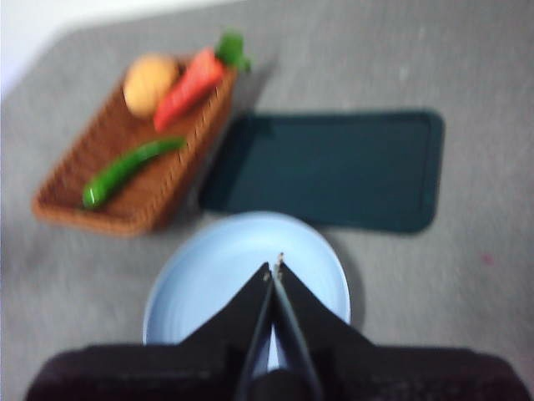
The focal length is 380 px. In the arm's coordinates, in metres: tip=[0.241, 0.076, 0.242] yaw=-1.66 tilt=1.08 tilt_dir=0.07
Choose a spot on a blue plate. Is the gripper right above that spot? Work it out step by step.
Blue plate: at (208, 267)
Where the gripper would land: below the image
Gap right in the image: about -0.134 m
Gap up in the image: about 0.144 m
Image right, in the arm's axes = (cos(yaw), sin(yaw)) = (cos(-1.66), sin(-1.66)) = (-0.089, -0.996)
Image up, in the arm's axes = (-sin(yaw), cos(yaw)) = (0.996, -0.089)
Move = gap right * image right + gap up * image up = -0.134 * (-0.089, -0.996) + 0.144 * (0.996, -0.089) = (0.155, 0.121) m
Goal = tip + move = (0.241, 0.076) + (0.155, 0.121) = (0.396, 0.197) m
Distance to move = sqrt(0.155^2 + 0.121^2) = 0.197 m
Lined up (within 0.02 m)? 0.197 >= 0.02, so no
